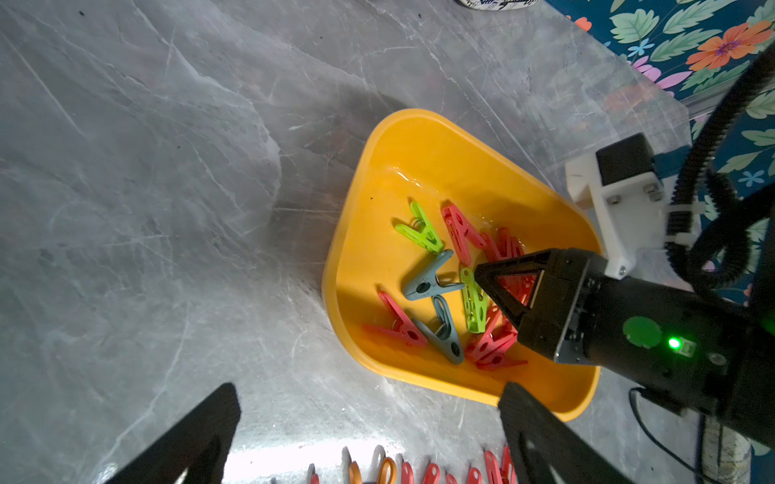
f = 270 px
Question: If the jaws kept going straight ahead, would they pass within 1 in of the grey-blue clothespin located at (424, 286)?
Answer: No

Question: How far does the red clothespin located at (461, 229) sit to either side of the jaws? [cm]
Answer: Right: 8.1 cm

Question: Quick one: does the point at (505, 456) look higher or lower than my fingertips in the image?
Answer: Lower

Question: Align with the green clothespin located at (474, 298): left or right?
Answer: Right

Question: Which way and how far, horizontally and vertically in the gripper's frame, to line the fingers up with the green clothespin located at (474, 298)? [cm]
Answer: Right: 9.1 cm, down: 6.6 cm

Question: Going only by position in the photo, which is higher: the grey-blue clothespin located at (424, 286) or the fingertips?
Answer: The grey-blue clothespin located at (424, 286)

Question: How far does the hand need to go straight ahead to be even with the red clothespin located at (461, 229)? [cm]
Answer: 17.0 cm

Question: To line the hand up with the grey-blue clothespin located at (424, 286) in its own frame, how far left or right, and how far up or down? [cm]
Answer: Right: 4.1 cm, down: 4.6 cm

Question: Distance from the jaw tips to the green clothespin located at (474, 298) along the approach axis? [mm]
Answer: 138 mm

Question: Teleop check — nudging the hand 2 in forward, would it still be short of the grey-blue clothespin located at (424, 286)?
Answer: Yes

